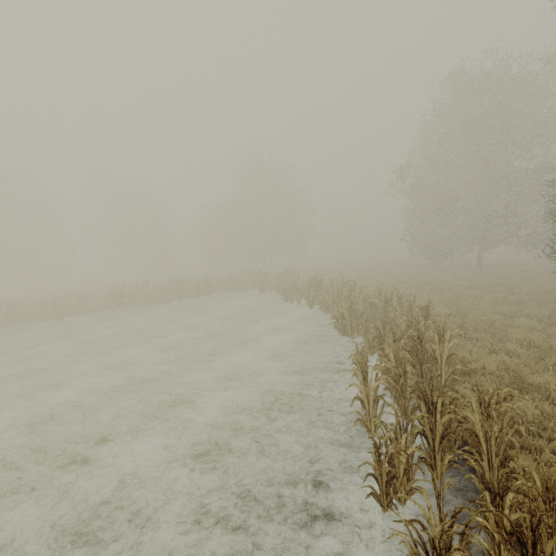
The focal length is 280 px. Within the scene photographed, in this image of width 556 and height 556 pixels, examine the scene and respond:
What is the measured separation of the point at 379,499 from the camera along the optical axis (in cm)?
436

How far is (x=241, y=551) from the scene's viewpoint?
416 cm

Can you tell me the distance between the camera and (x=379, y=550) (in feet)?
12.9

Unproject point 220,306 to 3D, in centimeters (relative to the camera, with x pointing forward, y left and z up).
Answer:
(2156, 448, -219)

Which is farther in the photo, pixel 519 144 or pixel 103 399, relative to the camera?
pixel 519 144

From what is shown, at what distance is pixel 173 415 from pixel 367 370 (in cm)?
572

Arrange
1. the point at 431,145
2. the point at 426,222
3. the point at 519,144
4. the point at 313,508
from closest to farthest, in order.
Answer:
the point at 313,508 → the point at 519,144 → the point at 431,145 → the point at 426,222

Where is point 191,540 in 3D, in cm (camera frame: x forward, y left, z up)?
(440, 137, -416)

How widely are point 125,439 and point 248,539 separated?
4.44 m

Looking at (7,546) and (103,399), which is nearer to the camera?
(7,546)

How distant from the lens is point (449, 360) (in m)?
7.30

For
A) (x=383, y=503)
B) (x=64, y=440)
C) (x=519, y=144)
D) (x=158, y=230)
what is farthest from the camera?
(x=158, y=230)

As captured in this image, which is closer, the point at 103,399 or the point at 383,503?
the point at 383,503

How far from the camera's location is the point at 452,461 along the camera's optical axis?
448 cm

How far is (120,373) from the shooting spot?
11.1 m

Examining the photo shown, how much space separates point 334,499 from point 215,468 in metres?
2.52

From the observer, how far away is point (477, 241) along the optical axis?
1156 inches

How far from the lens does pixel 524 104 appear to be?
22.2 m

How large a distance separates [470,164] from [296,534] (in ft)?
94.6
